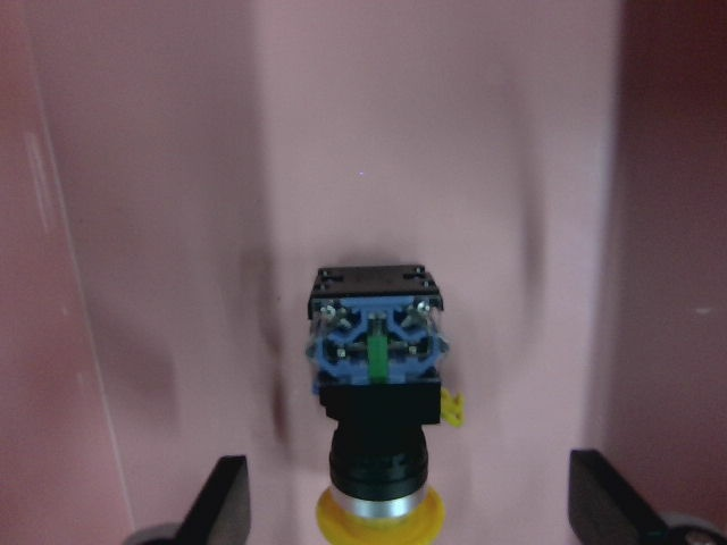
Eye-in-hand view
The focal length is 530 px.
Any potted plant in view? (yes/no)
no

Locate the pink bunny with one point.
I don't see a pink bunny.

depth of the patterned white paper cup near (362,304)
I can't find the patterned white paper cup in this picture.

